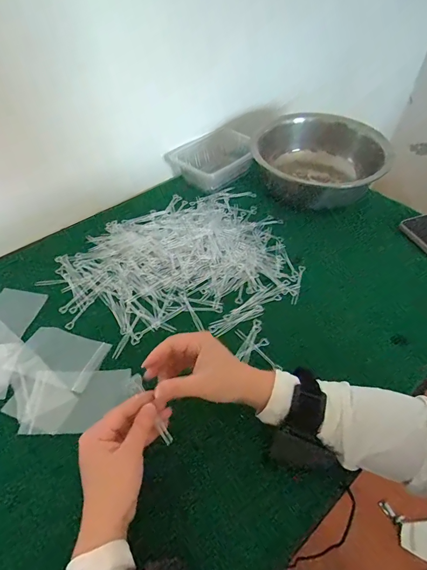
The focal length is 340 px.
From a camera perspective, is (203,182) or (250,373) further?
(203,182)

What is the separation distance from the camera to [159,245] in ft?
1.934

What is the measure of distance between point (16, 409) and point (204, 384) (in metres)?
0.239

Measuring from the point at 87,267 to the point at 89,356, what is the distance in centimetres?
17.6

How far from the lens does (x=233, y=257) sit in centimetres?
57.4

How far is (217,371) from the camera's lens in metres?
0.372

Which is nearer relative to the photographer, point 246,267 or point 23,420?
point 23,420

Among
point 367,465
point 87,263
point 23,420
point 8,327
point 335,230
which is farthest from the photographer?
point 335,230

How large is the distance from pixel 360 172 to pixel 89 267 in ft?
1.864

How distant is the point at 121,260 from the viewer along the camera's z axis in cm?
57.8

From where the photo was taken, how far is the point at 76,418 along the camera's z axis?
0.409m

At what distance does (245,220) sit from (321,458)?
16.77 inches

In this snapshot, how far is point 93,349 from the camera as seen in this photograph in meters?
0.475

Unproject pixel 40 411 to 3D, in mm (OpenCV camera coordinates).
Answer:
(-210, 153, 412)

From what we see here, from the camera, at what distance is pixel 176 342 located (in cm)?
38.1

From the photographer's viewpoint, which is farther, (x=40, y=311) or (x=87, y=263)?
(x=87, y=263)

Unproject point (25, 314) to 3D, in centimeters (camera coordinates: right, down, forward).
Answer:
(-28.2, 4.5, 50.9)

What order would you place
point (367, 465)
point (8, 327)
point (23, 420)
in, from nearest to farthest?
point (367, 465) → point (23, 420) → point (8, 327)

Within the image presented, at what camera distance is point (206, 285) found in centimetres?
54.8

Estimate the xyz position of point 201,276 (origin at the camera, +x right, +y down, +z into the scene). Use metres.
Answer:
(-0.019, -0.015, 0.559)

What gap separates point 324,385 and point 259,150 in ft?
1.526

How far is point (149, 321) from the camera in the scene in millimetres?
504

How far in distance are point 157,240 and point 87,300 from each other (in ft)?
0.518
